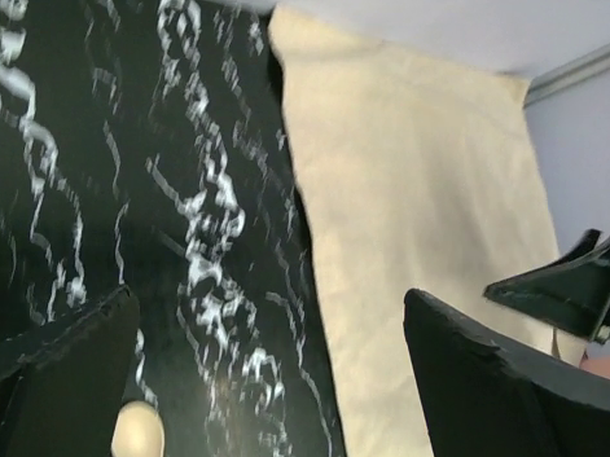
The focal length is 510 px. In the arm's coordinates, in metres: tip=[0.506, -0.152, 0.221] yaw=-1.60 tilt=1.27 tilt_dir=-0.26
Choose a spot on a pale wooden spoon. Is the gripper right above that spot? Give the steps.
Pale wooden spoon: pixel (139, 430)
Going straight down, the gripper lands at: (69, 352)
Offset right in the picture: about 0.044 m
Offset up in the picture: about -0.045 m
Picture right, in the arm's axes = (cos(yaw), sin(yaw)) = (cos(-1.60), sin(-1.60)) = (-0.029, -1.000)
Picture up, in the arm's axes = (-sin(yaw), cos(yaw)) = (1.000, -0.029)
Move = offset right * picture right + offset up * picture up = 0.044 * (-0.029, -1.000) + (-0.045) * (1.000, -0.029) = (-0.046, -0.043) m
Goal = tip + move = (0.506, -0.152) + (-0.046, -0.043) = (0.460, -0.195) m
Length of the move = sqrt((-0.046)^2 + (-0.043)^2) = 0.063 m
Lined up (within 0.02 m)? 0.063 >= 0.02, so no
